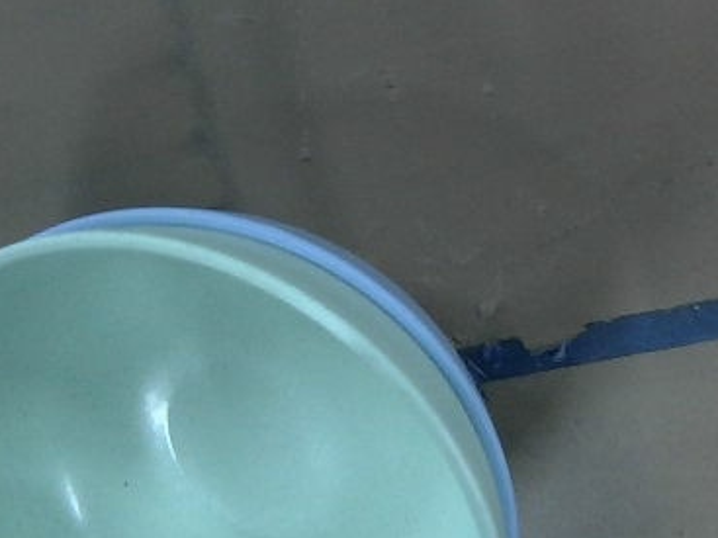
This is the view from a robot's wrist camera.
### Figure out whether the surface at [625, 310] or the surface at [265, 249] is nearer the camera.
the surface at [265, 249]

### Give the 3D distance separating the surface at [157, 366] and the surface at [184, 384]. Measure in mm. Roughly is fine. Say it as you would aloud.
eight millimetres

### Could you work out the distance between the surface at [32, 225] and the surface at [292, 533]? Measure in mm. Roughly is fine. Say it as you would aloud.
one hundred four millimetres

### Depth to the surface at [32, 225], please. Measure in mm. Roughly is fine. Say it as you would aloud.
two hundred forty millimetres

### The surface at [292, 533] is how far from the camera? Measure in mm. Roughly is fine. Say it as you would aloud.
two hundred thirty-one millimetres

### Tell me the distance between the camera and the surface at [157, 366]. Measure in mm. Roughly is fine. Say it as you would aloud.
two hundred twenty-three millimetres

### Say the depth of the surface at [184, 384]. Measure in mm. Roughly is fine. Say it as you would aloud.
two hundred twenty-seven millimetres

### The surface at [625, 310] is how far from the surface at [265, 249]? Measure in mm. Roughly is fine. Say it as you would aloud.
ninety-four millimetres

